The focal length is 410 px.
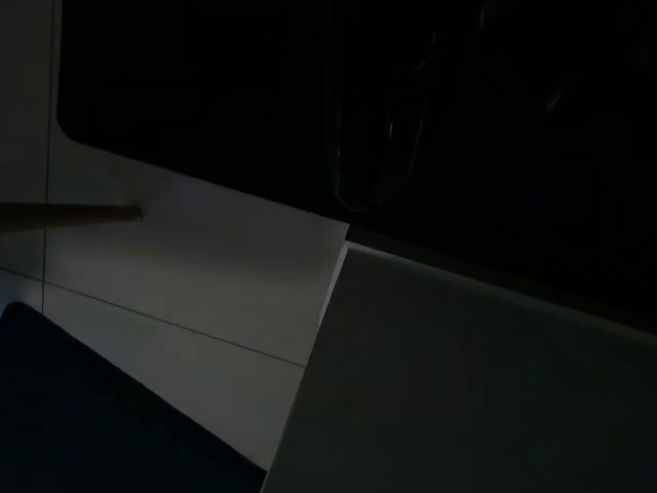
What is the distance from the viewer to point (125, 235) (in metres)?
0.809

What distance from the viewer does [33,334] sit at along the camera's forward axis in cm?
84.6

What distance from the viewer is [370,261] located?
0.530 metres

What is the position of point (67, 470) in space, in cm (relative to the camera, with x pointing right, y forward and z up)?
(-56.8, 88.9, -47.0)

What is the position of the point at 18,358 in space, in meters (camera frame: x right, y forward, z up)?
(-0.646, 0.854, -0.221)

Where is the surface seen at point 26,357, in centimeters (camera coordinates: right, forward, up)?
(-63.0, 85.3, -21.9)

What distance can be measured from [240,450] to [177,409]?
153 millimetres

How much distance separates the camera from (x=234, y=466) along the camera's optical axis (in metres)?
0.841

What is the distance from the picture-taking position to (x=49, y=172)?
789 millimetres

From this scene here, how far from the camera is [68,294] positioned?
838 millimetres

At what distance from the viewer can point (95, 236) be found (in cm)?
81.5

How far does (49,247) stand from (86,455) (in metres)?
0.444

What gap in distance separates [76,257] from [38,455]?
1.469 ft

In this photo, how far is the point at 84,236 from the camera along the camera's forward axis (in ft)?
2.680

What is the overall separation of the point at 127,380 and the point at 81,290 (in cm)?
20.5

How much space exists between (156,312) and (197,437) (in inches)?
10.49

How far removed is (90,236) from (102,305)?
0.457 ft

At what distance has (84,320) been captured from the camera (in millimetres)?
840
